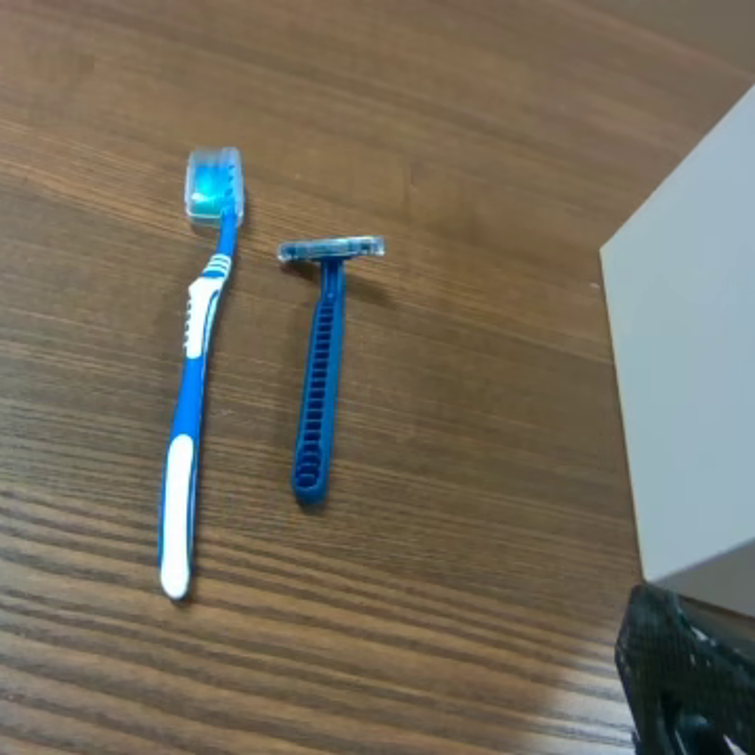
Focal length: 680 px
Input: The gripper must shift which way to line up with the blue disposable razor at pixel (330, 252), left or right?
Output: right
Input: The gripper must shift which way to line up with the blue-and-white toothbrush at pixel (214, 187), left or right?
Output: left
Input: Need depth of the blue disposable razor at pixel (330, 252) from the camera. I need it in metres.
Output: 0.277 meters
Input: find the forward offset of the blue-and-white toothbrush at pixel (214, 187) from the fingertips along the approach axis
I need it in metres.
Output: 0.217 meters
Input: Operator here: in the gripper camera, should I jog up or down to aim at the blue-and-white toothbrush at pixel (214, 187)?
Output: up
